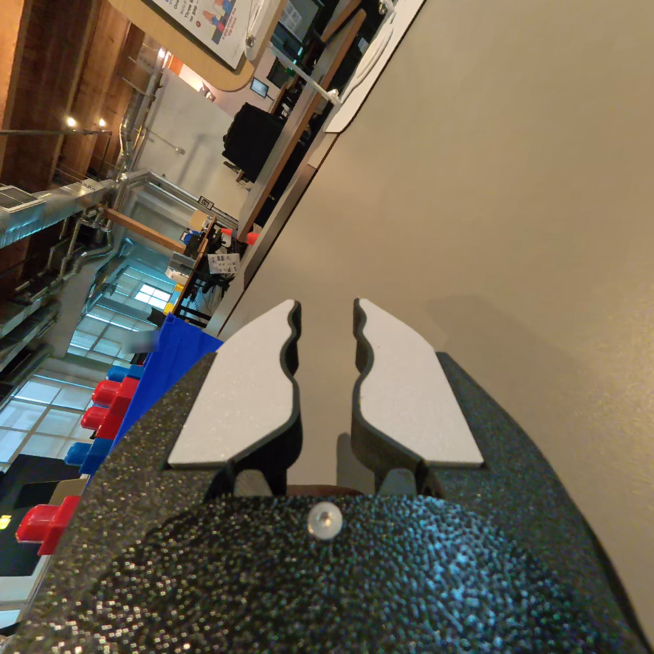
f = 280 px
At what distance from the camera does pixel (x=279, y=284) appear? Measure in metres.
about 0.391 m

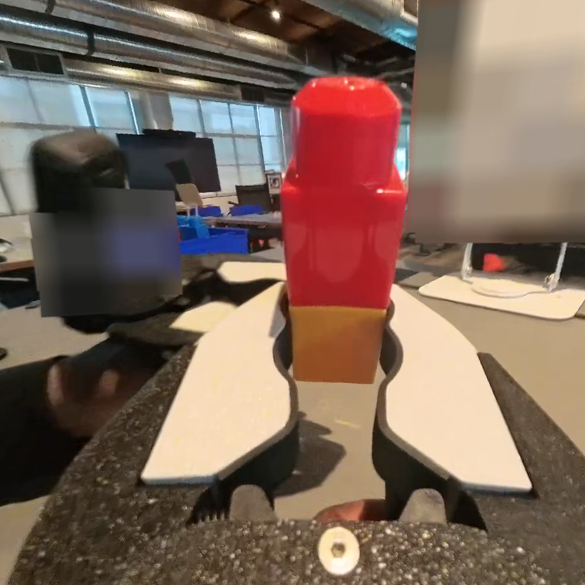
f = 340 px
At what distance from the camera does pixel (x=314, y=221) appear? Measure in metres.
about 0.089 m

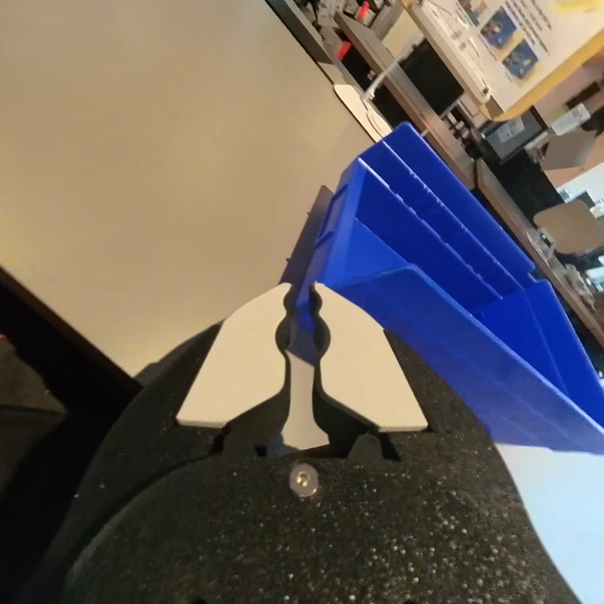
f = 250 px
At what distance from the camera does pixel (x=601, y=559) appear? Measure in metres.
about 0.330 m

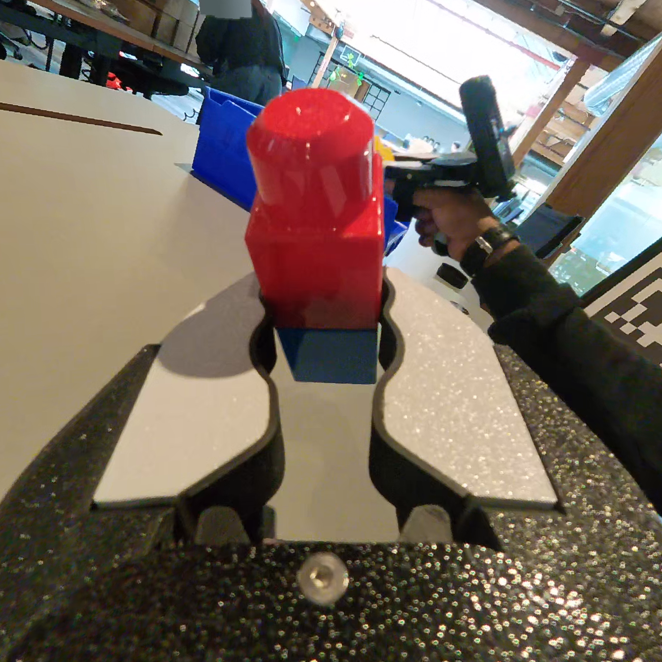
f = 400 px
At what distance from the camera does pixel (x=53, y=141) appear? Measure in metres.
about 0.385 m

